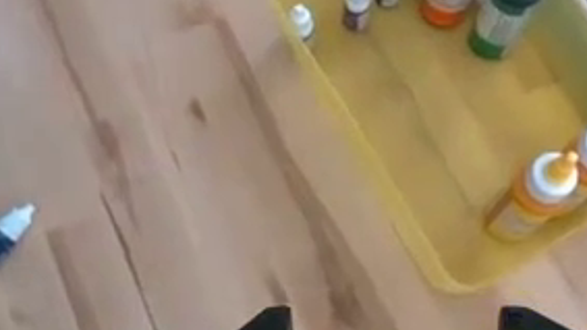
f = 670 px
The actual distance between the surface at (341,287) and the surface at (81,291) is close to 17.2 cm.
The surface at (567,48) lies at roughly 50.2 cm from the camera.
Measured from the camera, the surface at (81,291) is 45.4 cm away.
